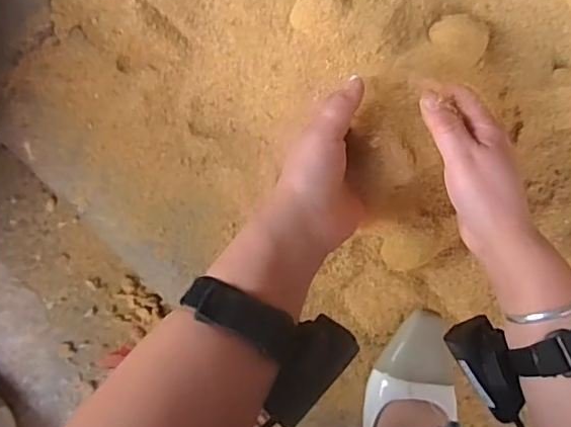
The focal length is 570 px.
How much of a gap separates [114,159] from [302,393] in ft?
0.952

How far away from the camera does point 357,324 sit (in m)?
0.572

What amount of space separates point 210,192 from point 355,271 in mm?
158

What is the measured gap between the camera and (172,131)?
0.537 meters

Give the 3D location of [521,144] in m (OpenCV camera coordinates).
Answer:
(0.225, -0.065, 0.510)

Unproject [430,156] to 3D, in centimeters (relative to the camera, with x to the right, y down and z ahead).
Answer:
(11.0, -4.3, 41.4)

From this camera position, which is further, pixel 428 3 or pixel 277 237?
pixel 428 3

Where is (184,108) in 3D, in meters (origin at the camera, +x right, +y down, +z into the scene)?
(-0.092, -0.100, 0.536)

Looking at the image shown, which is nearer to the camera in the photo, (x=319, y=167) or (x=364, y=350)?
(x=319, y=167)

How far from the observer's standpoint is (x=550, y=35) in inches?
19.84

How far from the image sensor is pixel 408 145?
16.19 inches

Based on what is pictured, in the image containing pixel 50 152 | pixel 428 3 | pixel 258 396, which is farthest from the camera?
pixel 50 152

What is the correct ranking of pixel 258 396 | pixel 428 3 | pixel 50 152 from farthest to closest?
pixel 50 152 → pixel 428 3 → pixel 258 396

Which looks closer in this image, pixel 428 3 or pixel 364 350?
pixel 428 3

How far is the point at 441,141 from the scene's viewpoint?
1.251ft

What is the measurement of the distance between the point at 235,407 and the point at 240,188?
24.4 centimetres

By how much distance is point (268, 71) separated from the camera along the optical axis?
1.673 feet

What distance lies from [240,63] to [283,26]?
5.2 cm

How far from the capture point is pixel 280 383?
0.361m

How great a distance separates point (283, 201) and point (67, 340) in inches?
16.09

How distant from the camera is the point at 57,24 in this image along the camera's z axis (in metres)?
0.524

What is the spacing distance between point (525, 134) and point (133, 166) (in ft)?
1.206

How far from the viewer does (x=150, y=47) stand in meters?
0.525
